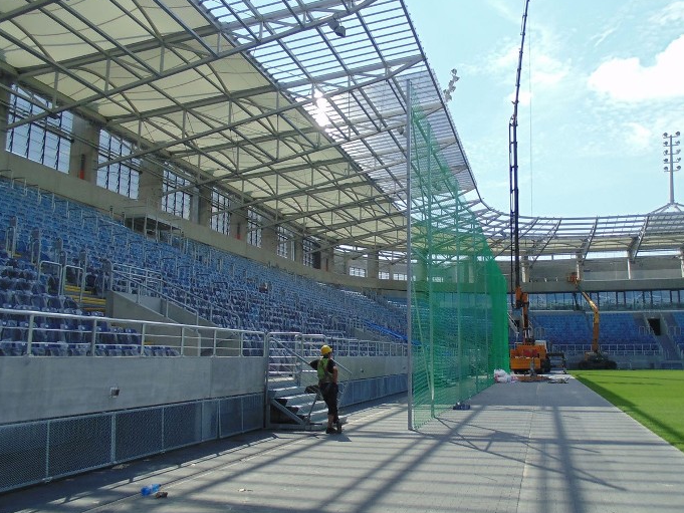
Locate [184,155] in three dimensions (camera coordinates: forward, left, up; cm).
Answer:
(3349, 811, 523)

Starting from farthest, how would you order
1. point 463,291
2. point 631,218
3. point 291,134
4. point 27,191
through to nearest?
point 631,218 → point 291,134 → point 27,191 → point 463,291

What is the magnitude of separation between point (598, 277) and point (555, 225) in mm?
10577

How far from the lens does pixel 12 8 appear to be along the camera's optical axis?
2090 centimetres

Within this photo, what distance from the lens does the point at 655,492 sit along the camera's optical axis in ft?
22.0

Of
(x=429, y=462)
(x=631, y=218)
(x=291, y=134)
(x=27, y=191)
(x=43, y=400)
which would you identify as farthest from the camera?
(x=631, y=218)

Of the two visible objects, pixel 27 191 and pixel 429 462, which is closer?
pixel 429 462

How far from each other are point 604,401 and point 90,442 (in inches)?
578

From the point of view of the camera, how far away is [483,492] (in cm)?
679

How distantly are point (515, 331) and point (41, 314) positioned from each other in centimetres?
3927

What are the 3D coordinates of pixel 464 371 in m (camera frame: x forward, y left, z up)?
(18.35, -3.53, -3.33)

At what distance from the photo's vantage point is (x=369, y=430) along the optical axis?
12065 millimetres

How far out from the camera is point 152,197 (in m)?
33.9

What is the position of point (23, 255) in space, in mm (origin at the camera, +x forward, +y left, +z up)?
(15073, 7302, 22)

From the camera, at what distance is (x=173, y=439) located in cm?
976

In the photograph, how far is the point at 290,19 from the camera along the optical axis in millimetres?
22170

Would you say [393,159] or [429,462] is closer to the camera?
[429,462]

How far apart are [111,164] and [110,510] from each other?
86.5 ft

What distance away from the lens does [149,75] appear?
24753 millimetres

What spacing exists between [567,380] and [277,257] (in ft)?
75.7

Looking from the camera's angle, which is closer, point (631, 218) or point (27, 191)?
point (27, 191)

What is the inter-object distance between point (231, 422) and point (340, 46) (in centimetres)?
1689

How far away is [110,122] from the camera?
29991 mm
